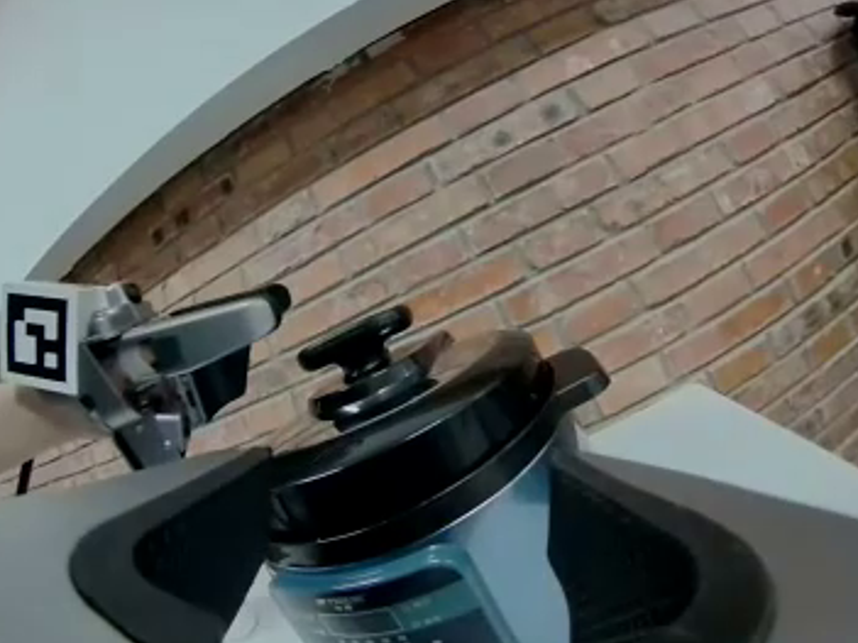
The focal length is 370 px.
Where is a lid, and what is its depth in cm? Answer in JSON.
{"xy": [421, 433], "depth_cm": 16.1}
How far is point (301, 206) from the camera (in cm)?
58.5
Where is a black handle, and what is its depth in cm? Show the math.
Pixel: (355, 345)
Endpoints: (311, 371), (411, 325)
Apparent size = sqrt((411 - 311)**2 + (371 - 325)**2) = 110 px
Physical size ~ 8.3 cm
Distance = focal length * physical size / apparent size = 370 * 8.3 / 110 = 27.9 cm
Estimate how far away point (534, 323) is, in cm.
50.6
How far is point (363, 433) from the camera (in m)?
0.181
